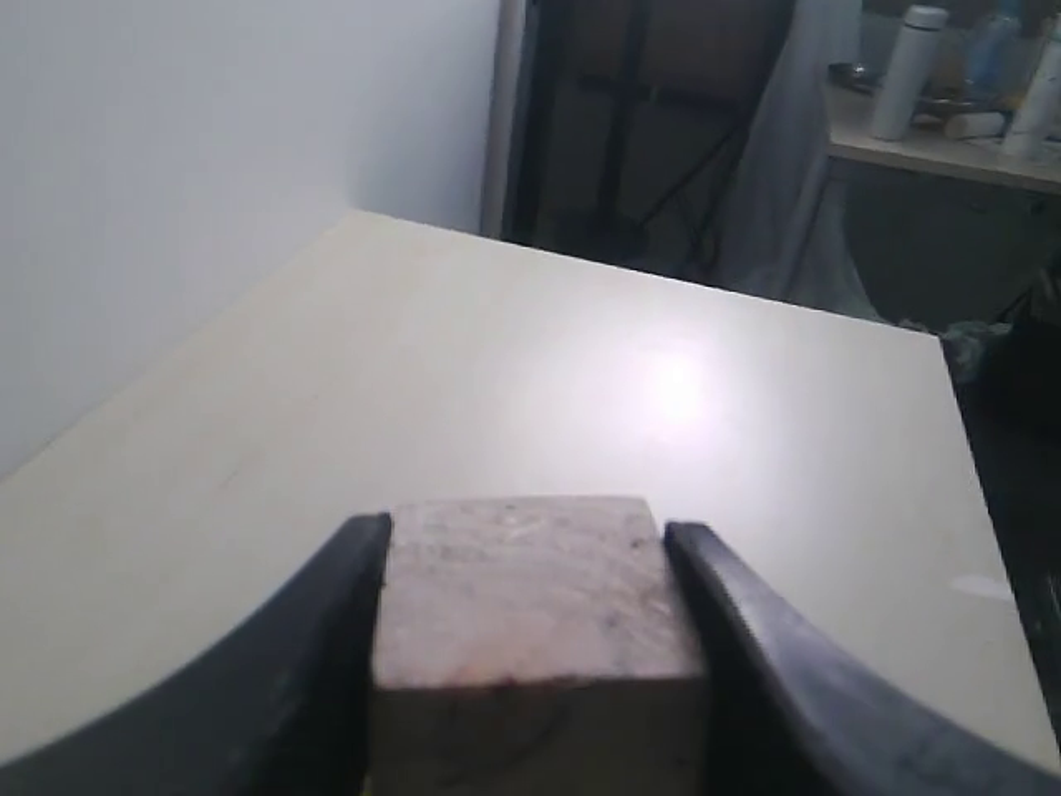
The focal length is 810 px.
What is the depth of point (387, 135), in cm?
103.4
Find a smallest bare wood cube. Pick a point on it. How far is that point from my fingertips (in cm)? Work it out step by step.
Where the fingertips would meet: at (538, 579), depth ≈ 12.0 cm
Smallest bare wood cube: at (539, 670), depth ≈ 8.0 cm
Forward = object depth - fingertip depth = 8.0 - 12.0 = -4.0 cm
Right of the fingertips ≈ 0.0 cm
Down from the fingertips ≈ -0.2 cm
Straight-line distance = √(forward² + right² + down²) = √((-4.0)² + 0.0² + (-0.2)²) = 4.0 cm
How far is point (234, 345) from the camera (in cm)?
73.7
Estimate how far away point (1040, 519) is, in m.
1.778
